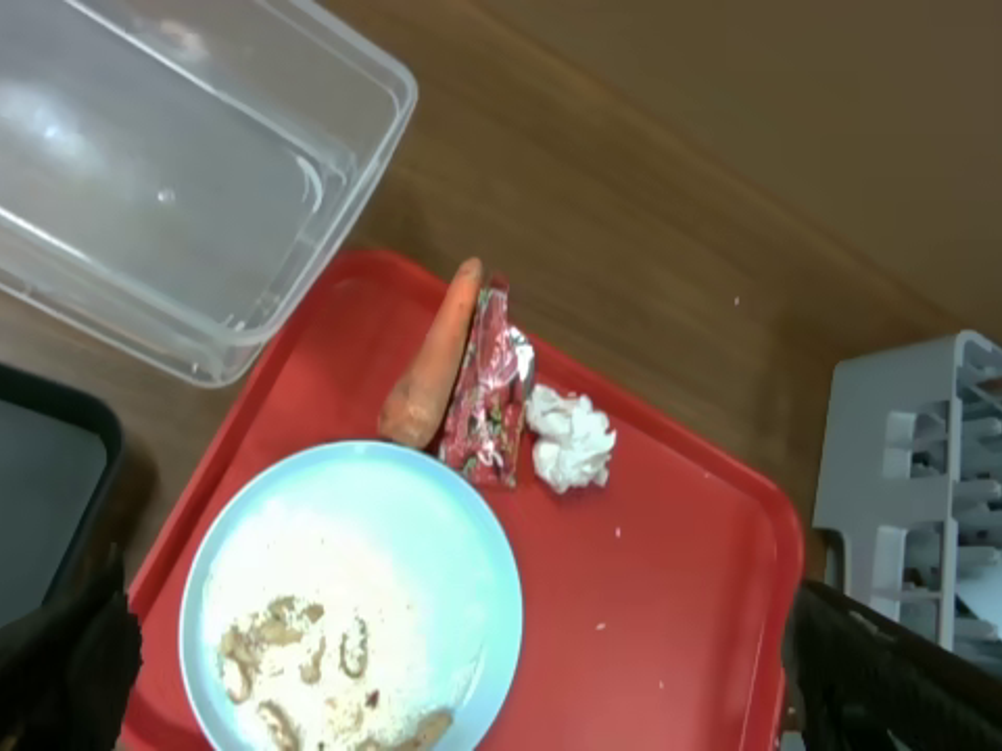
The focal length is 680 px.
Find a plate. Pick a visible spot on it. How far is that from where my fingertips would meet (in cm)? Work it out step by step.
Where the fingertips would meet: at (454, 617), depth ≈ 9.5 cm
Plate: at (351, 606), depth ≈ 36.6 cm
Ahead = object depth - fingertip depth = 36.6 - 9.5 = 27.1 cm
Right of the fingertips ≈ -5.8 cm
Down from the fingertips ≈ 9.0 cm
Straight-line distance = √(ahead² + right² + down²) = √(27.1² + (-5.8)² + 9.0²) = 29.1 cm
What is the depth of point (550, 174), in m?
0.528
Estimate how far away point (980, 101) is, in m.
0.497
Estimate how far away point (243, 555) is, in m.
0.353
